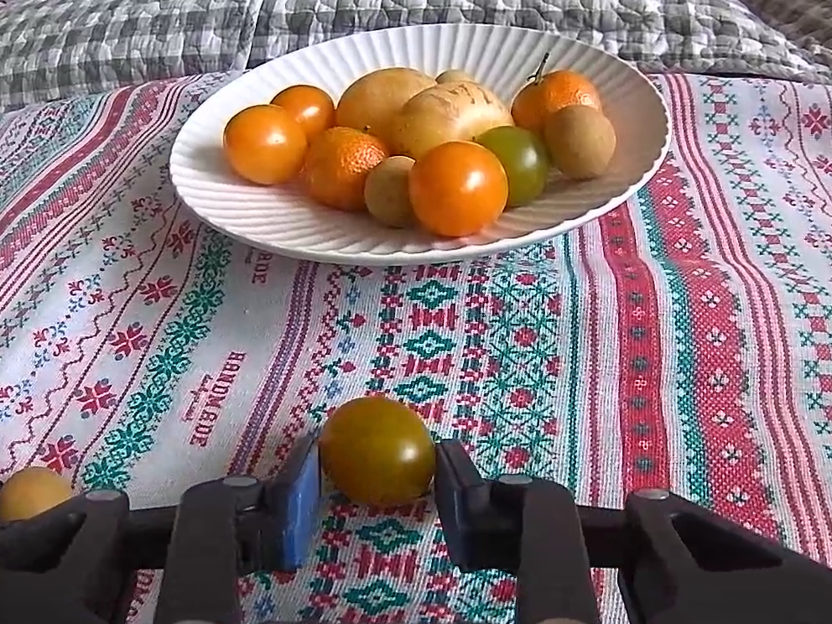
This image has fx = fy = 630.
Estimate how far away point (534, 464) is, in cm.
17.0
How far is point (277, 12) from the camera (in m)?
0.40
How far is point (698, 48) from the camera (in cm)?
30.5
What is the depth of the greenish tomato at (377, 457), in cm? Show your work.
Physical span ≈ 2.7 cm
Opposite edges: (369, 396), (385, 508)
Span in the image = √((385 − 369)² + (508 − 396)²) = 113 px
Distance from the camera = focal length × physical span ÷ span in the image = 630 × 2.7 ÷ 113 = 15.1 cm
